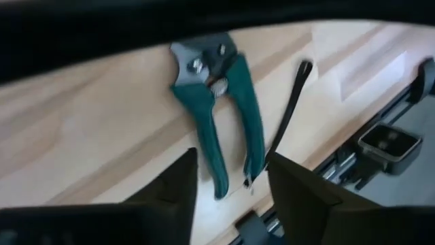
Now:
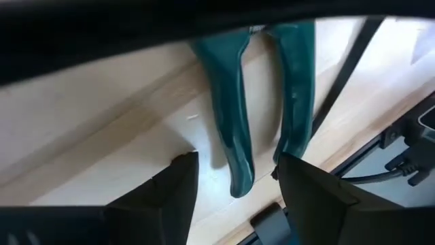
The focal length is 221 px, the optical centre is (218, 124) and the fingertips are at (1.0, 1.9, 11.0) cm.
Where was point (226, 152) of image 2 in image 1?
[208, 167]
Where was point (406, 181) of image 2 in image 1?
[355, 186]
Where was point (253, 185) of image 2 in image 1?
[230, 195]
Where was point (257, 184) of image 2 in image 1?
[234, 194]
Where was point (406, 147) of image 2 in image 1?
[354, 161]
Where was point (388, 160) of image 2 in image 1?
[341, 172]
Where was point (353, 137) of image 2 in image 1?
[309, 158]
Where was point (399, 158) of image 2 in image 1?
[349, 170]
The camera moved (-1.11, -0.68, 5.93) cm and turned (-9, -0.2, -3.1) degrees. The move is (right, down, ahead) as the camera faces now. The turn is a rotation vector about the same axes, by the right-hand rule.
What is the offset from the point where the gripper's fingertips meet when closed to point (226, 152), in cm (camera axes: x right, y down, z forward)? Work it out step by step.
Match in image 1: (208, 167)
Lens distortion: small
With the camera's turn undone = (208, 167) rotated by (9, 0.2, 3.1) degrees = (208, 131)
Parallax in y = 131 − 152 = -21 px
Pixels from centre = 131 − 124 = 7 px
Depth = (focal length × move down − pixels from centre × move ahead) / parallax = (221 × (-0.68) − 7 × 5.93) / (-21) = (-150.28 − 41.51) / (-21) = -191.79 / (-21) = 9.1 cm
Right of the camera = (x − centre x) × depth / focal length = (226 − 218) × 9.1 / 221 = 0.3 cm
Down from the camera = (y − centre y) × depth / focal length = (152 − 124) × 9.1 / 221 = 1.2 cm
From the fingertips = (right, down, depth) − fingertips = (0.3, 1.2, 9.1) − (1.0, 1.9, 11.0) = (-0.7, -0.7, -1.9) cm
Between the fingers? maybe
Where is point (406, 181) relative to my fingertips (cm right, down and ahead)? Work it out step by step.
Match in image 1: (355, 186)
Lens distortion: small
With the camera's turn undone = (355, 186) rotated by (9, 0.2, 3.1) degrees = (349, 157)
Parallax in x = 349 − 406 = -57 px
Pixels from centre = 349 − 218 = 131 px
Depth = (focal length × move right − pixels from centre × move ahead) / parallax = (221 × (-1.11) − 131 × 5.93) / (-57) = (-245.31 − 776.83) / (-57) = -1022.14 / (-57) = 17.9 cm
Right of the camera ≈ 15.4 cm
Down from the camera ≈ 4.6 cm
From the fingertips = (right, down, depth) − fingertips = (15.4, 4.6, 17.9) − (1.0, 1.9, 11.0) = (14.4, 2.7, 6.9) cm
Between the fingers? no
